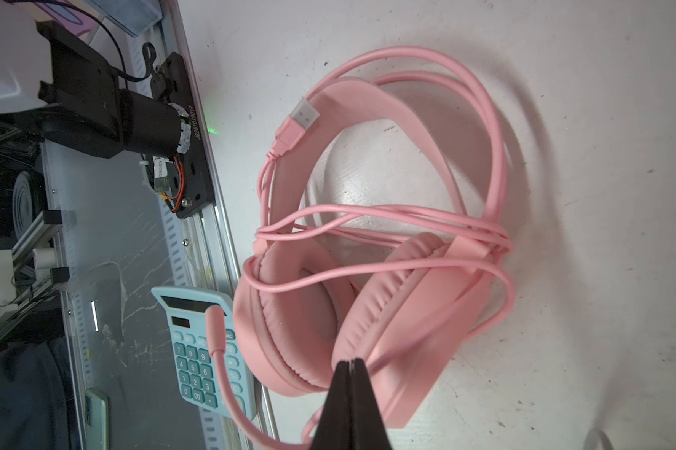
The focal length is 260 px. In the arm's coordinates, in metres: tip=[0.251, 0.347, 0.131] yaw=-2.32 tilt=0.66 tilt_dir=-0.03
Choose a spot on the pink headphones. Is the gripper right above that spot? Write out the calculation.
Pink headphones: at (407, 320)
Spot straight below the gripper: (369, 350)
Offset right in the picture ~ 0.016 m
Offset up in the picture ~ 0.014 m
Picture right, in the arm's axes = (cos(yaw), sin(yaw)) = (cos(-2.32), sin(-2.32)) = (-0.681, -0.732)
Picture up, in the arm's axes = (-sin(yaw), cos(yaw)) = (0.732, -0.681)
Move = offset right * picture right + offset up * picture up = 0.016 * (-0.681, -0.732) + 0.014 * (0.732, -0.681) = (-0.001, -0.021) m
Target = tip + move = (0.251, 0.347) + (-0.001, -0.021) = (0.250, 0.326) m
Distance to move = sqrt((-0.001)**2 + (-0.021)**2) = 0.021 m
Lined up (within 0.02 m)? 0.021 >= 0.02, so no
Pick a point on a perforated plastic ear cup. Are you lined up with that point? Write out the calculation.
Perforated plastic ear cup: at (283, 335)
Spot straight below the gripper: (369, 350)
Offset right in the picture ~ -0.052 m
Offset up in the picture ~ -0.004 m
Picture right, in the arm's axes = (cos(yaw), sin(yaw)) = (cos(-2.32), sin(-2.32)) = (-0.681, -0.732)
Picture up, in the arm's axes = (-sin(yaw), cos(yaw)) = (0.732, -0.681)
Move = offset right * picture right + offset up * picture up = -0.052 * (-0.681, -0.732) + (-0.004) * (0.732, -0.681) = (0.032, 0.041) m
Target = tip + move = (0.251, 0.347) + (0.032, 0.041) = (0.283, 0.388) m
Distance to move = sqrt(0.032**2 + 0.041**2) = 0.052 m
Lined up (within 0.02 m)? 0.052 >= 0.02, so no
